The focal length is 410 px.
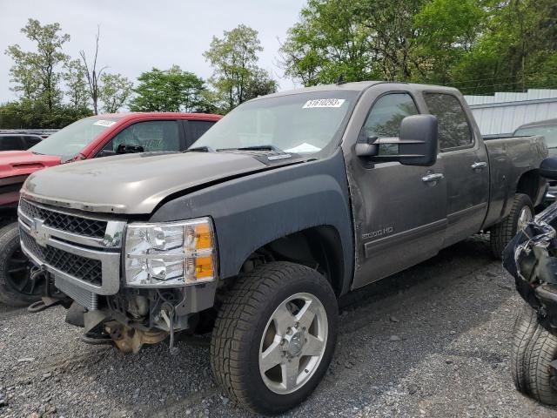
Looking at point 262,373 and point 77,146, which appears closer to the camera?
point 262,373

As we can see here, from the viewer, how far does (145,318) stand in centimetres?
209

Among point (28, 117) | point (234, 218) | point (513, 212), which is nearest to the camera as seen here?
point (234, 218)

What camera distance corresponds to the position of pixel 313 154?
104 inches

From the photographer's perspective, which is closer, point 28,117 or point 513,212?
point 513,212

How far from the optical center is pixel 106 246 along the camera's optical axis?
189 centimetres

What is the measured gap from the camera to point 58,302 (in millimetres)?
2598

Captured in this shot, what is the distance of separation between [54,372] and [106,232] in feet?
4.92

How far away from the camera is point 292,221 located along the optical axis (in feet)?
7.48

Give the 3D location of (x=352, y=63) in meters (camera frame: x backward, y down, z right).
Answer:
(-32.56, -11.51, 5.88)

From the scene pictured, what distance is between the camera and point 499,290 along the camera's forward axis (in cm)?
401

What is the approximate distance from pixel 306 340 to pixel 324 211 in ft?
2.46

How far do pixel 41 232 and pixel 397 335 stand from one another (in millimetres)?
2534

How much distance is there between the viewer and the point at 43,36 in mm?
36281

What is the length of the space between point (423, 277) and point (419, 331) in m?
1.28

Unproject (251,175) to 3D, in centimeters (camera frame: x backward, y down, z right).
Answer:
(-222, -18, -14)

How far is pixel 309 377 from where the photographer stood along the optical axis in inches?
93.3

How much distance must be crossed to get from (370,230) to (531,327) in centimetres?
106

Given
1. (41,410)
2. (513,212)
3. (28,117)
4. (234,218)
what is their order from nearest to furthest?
(234,218), (41,410), (513,212), (28,117)

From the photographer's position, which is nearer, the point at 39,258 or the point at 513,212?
the point at 39,258

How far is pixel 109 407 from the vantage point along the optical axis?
7.86ft

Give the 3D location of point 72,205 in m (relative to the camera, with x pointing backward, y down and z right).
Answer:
(-2.09, -0.02, -1.05)

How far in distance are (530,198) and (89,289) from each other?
4.96 m
